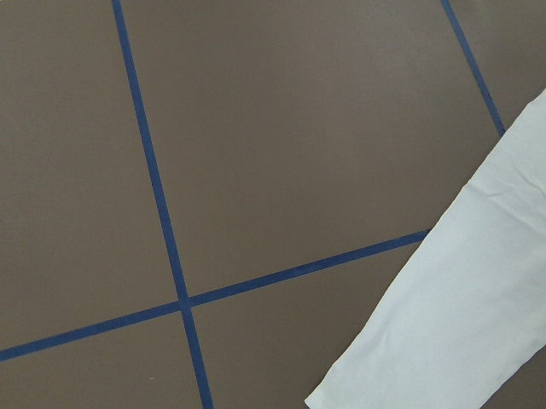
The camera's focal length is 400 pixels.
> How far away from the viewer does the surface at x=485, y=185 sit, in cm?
44.8 centimeters
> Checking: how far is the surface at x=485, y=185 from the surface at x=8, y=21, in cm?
58.2 centimeters
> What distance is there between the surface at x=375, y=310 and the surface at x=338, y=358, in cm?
6.2 centimeters
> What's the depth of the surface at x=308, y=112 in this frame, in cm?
45.7 centimeters
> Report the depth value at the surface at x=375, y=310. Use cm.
41.0 centimeters
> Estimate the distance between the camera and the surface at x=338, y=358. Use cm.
39.9 centimeters
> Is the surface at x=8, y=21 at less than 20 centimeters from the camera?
nope
